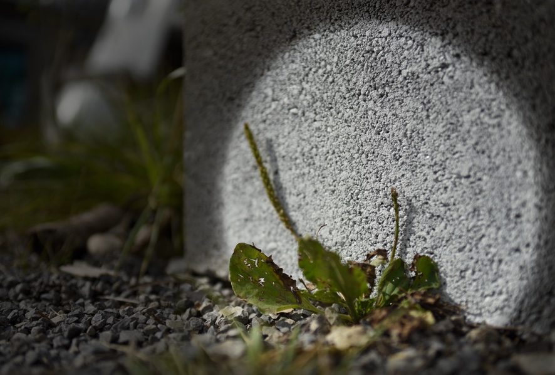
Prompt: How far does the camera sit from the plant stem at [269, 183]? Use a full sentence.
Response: The plant stem at [269, 183] appears at a camera distance of 512mm.

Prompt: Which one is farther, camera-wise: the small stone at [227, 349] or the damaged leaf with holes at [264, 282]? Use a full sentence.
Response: For the small stone at [227, 349] versus the damaged leaf with holes at [264, 282], the deeper object is the damaged leaf with holes.

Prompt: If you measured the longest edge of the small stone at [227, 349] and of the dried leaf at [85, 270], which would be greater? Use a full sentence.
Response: Judging true size, the larger of the small stone at [227, 349] and the dried leaf at [85, 270] is the dried leaf.

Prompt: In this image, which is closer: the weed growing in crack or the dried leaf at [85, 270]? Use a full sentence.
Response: When the weed growing in crack and the dried leaf at [85, 270] are compared by distance to the camera, the closer is the weed growing in crack.

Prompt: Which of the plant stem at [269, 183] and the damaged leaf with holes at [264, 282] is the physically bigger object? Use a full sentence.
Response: Measured along its longest side, the larger of the plant stem at [269, 183] and the damaged leaf with holes at [264, 282] is the plant stem.

